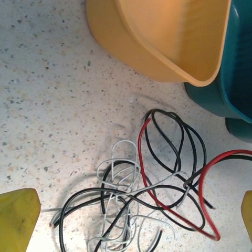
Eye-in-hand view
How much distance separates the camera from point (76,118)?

~19 cm.

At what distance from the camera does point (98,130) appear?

~21 cm.

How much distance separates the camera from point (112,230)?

~23 cm.

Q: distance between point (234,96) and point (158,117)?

~20 cm.

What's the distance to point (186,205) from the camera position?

~32 cm.

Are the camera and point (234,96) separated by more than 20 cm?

Yep.

